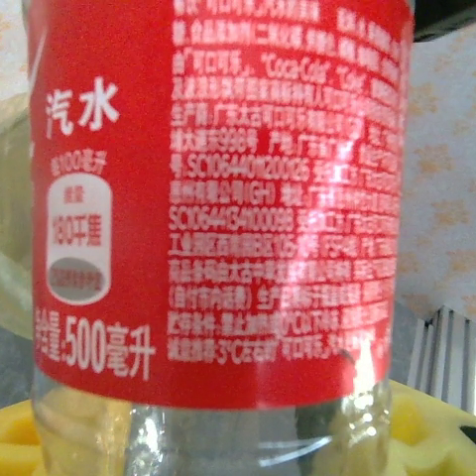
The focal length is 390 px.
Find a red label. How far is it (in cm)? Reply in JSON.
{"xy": [217, 139], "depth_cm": 5.2}
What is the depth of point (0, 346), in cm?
44.6
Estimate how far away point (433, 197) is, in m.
0.616
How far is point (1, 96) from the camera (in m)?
0.558
